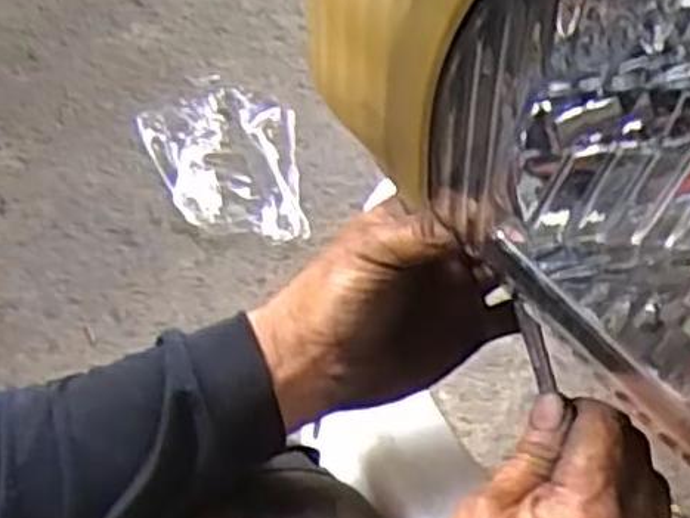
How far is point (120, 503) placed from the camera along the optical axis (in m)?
0.416

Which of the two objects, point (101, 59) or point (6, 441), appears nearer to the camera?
point (6, 441)

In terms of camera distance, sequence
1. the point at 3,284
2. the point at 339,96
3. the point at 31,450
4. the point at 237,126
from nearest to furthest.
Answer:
the point at 339,96 → the point at 31,450 → the point at 3,284 → the point at 237,126

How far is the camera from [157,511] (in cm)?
42.7

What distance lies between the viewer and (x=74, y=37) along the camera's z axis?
4.163 feet

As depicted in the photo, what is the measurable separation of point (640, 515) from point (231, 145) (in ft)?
2.838

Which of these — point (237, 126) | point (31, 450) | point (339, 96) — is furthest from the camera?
point (237, 126)

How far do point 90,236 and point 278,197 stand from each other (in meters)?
0.220

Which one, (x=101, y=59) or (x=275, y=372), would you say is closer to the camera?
(x=275, y=372)

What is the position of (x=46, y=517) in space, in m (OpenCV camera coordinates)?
(-0.127, 0.110, 0.406)

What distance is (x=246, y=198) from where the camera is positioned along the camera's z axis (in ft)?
3.696

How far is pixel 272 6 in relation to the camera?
133.7cm

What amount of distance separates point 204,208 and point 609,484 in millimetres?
800

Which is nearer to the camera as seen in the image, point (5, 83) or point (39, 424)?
point (39, 424)

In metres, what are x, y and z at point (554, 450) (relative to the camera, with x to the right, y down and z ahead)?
(0.087, 0.079, 0.402)

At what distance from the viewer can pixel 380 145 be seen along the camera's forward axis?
357 mm

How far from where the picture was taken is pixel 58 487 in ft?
1.342

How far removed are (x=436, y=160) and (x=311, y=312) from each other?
11.7 cm

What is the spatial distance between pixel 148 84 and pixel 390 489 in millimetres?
847

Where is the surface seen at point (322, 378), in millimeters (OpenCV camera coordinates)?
(-10, 55, 441)

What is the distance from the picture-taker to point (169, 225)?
3.590 feet

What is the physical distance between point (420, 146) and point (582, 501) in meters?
0.151

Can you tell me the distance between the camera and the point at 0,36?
4.138 ft
